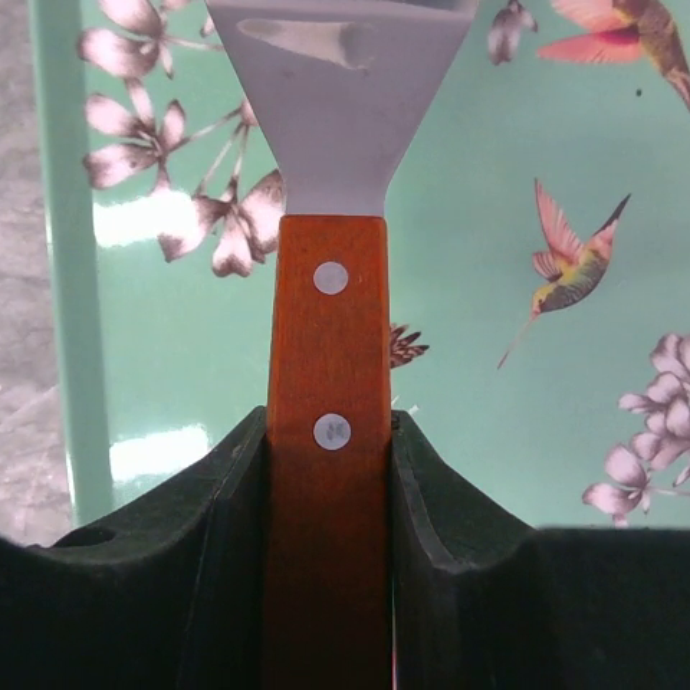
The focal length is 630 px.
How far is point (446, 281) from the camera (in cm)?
25.0
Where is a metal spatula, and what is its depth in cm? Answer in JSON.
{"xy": [342, 61], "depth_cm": 14.2}
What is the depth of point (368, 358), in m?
0.121
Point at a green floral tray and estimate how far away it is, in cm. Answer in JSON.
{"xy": [660, 125], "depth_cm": 24.2}
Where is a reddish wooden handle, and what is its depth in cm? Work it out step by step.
Position in the image: (329, 370)
Edges: (270, 452), (388, 452)
Span in the image = 388 - 270 = 118 px
Actual span ≈ 2.2 cm
Depth = focal length × actual span / span in the image = 630 × 2.2 / 118 = 11.7 cm
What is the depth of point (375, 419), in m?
0.117
